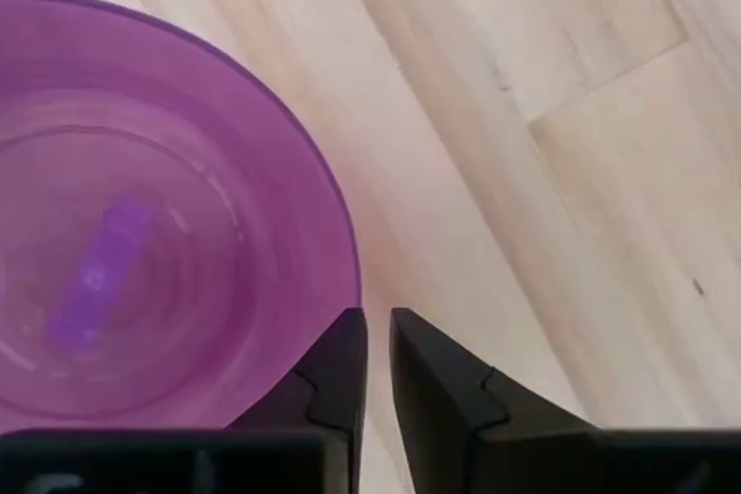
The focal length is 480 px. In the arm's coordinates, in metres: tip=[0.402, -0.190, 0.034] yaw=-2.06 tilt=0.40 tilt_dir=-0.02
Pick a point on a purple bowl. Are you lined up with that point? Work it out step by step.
Purple bowl: at (105, 255)
Going straight down, the gripper lands at: (397, 304)
Gap right in the picture ≈ -0.087 m
Gap up in the picture ≈ 0.015 m
Picture right, in the arm's axes = (cos(yaw), sin(yaw)) = (cos(-2.06), sin(-2.06)) = (-0.470, -0.883)
Picture up, in the arm's axes = (-sin(yaw), cos(yaw)) = (0.883, -0.470)
Move = gap right × picture right + gap up × picture up = -0.087 × (-0.470, -0.883) + 0.015 × (0.883, -0.470) = (0.054, 0.070) m
New position = tip + move = (0.402, -0.190) + (0.054, 0.070) = (0.456, -0.120) m
Distance to move = √(0.054² + 0.070²) = 0.088 m
Lined up (within 0.02 m)? 0.088 ≥ 0.02, so no
